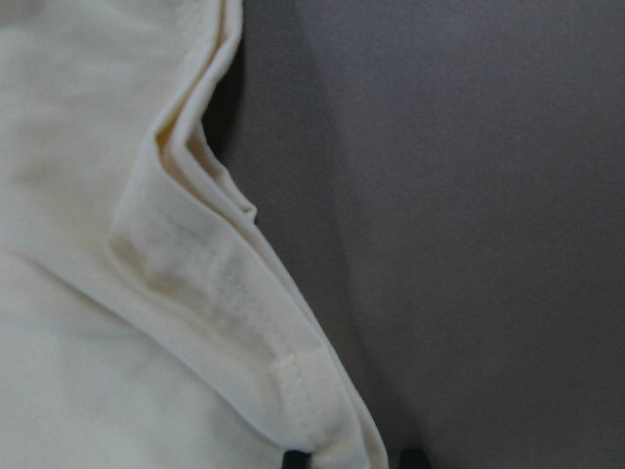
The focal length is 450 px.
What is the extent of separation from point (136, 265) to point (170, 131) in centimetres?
4.4

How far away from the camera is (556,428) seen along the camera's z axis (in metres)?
0.142

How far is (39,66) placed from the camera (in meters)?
0.147

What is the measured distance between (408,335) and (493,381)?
1.19 inches

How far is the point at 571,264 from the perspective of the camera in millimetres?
139

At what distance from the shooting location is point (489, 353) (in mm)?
142

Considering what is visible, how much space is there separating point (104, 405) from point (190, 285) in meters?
0.053

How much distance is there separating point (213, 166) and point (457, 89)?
0.260 ft

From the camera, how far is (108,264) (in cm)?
14.4

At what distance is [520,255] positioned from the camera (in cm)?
14.0

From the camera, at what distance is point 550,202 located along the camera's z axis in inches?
5.44

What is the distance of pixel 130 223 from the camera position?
143 mm

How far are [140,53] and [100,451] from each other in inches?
5.21

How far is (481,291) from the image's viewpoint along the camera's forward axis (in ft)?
0.464

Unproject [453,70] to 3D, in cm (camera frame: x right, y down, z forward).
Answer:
(4.3, -5.0, 13.8)

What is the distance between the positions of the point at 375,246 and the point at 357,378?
43 mm

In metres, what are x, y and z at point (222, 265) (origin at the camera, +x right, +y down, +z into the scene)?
(-0.028, 0.010, 0.140)

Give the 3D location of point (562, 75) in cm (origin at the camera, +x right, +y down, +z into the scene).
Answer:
(7.5, -4.7, 13.6)
